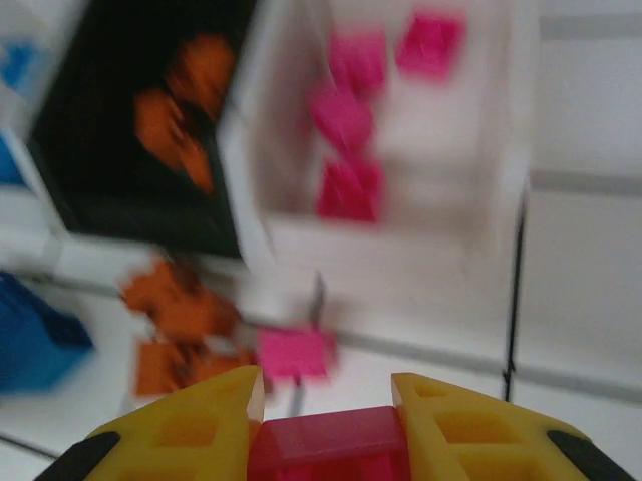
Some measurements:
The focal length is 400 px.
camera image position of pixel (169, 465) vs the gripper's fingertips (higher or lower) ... lower
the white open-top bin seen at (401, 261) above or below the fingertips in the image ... above
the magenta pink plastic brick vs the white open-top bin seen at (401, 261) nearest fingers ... the magenta pink plastic brick
